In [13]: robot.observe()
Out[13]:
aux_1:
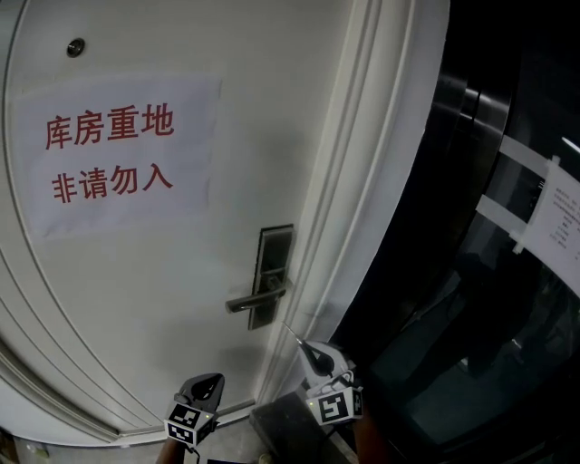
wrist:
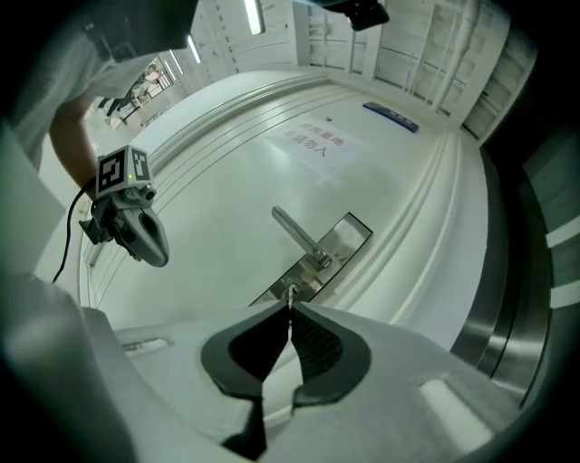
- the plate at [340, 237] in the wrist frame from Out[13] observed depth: 259 mm
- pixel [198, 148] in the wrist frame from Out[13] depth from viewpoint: 452 mm
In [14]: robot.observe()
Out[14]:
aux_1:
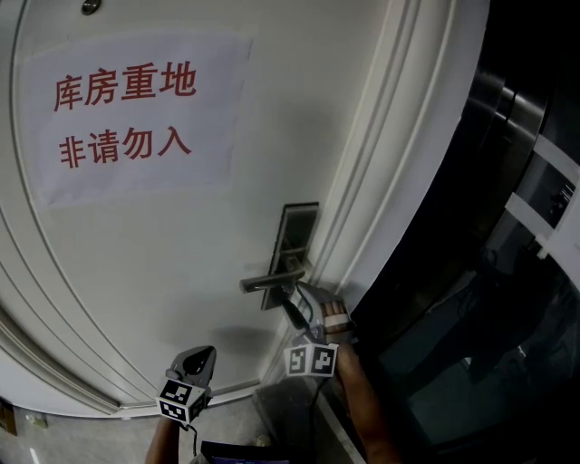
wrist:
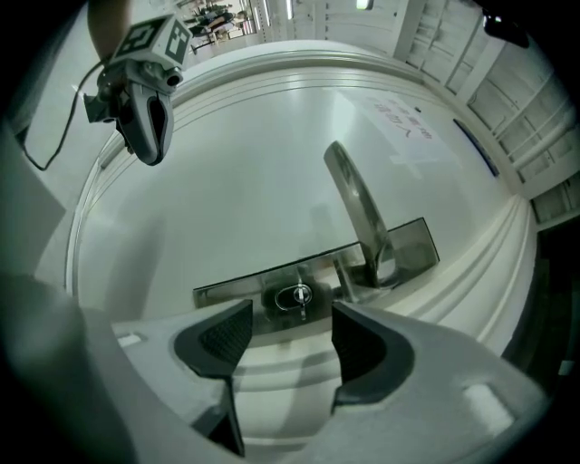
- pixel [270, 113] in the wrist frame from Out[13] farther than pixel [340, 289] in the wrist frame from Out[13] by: 279 mm
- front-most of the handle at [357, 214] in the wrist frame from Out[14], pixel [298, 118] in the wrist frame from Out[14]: the handle at [357, 214] in the wrist frame from Out[14]
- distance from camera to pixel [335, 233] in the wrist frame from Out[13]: 263 mm
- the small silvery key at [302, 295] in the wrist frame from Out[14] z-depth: 130 mm
